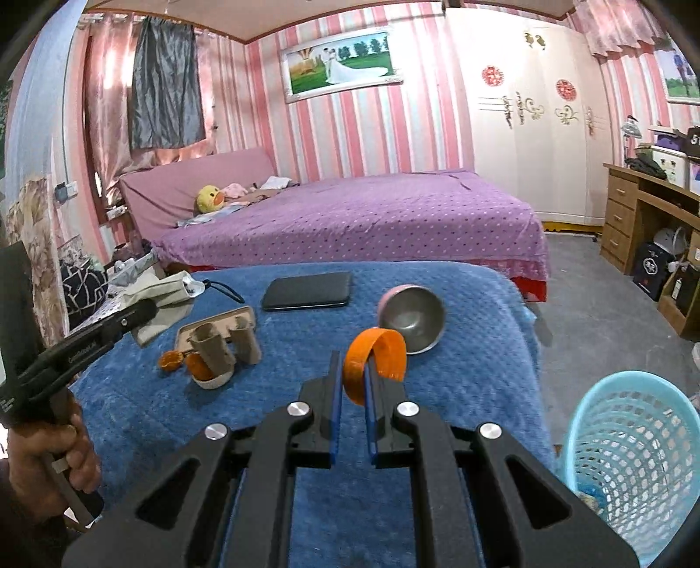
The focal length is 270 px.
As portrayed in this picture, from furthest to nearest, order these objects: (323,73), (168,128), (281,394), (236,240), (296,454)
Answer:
(323,73) > (168,128) > (236,240) > (281,394) > (296,454)

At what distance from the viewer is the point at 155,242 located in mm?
1337

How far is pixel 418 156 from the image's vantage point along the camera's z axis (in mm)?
2531

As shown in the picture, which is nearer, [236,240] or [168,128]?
[236,240]

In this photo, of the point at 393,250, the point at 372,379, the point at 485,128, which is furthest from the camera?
the point at 485,128

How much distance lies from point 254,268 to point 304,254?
55.4cm

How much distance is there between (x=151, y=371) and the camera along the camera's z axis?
0.316m

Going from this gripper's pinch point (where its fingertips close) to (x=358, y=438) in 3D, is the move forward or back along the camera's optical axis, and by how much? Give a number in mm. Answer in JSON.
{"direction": "forward", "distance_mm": 84}

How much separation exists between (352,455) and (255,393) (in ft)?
0.451

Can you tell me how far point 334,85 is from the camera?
7.544ft

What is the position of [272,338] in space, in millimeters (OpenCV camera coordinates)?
(-113, 73, 366)

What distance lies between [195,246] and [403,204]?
42.47 inches

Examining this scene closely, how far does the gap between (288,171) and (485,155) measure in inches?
84.73

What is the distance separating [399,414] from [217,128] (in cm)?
277.4

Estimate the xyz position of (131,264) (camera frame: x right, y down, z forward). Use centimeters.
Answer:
(-124.2, -13.0, 114.0)

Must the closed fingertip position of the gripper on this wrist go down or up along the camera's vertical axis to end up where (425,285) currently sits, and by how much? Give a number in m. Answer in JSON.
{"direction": "up", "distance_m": 0.040}

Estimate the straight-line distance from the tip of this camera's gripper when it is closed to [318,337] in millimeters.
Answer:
234

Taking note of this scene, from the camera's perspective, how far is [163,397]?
0.271 m

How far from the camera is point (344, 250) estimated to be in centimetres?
106.8

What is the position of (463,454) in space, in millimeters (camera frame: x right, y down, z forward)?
(32, 48, 61)

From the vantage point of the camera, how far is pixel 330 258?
110.4 centimetres

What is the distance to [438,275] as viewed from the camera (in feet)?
1.419

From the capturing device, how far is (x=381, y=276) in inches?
18.12

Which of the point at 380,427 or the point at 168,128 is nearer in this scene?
the point at 380,427

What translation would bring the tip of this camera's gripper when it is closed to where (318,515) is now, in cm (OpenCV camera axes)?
(-2.7, 14.0, 2.2)

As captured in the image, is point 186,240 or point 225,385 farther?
point 186,240

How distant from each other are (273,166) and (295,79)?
1.110m
